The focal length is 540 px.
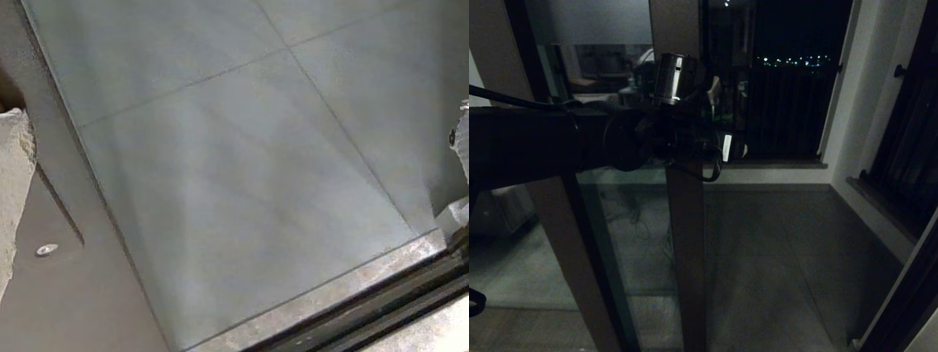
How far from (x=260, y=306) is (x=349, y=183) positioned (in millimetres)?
380

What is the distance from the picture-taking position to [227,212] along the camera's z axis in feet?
4.338

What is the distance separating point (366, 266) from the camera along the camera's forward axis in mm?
1277

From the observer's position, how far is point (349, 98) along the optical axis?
1.469m

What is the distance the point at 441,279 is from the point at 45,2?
1.285 metres

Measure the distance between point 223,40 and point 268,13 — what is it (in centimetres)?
16.8

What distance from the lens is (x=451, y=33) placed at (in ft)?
5.173

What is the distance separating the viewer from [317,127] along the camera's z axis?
4.685ft

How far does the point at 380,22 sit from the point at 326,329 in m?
0.894

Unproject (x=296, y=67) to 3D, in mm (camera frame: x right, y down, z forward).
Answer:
(167, -303, 1499)

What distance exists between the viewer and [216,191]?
4.397ft

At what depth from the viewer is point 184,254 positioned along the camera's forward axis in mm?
1277

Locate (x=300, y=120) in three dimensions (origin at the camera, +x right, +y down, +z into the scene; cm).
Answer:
(16.9, -14.9, 143.2)

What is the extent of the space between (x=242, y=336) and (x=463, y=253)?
527mm

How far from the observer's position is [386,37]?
5.104ft

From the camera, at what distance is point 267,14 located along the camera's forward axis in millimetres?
1564

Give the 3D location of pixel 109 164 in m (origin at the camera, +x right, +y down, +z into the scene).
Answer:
(-0.314, -0.031, 1.334)

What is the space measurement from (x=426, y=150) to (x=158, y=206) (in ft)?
2.301
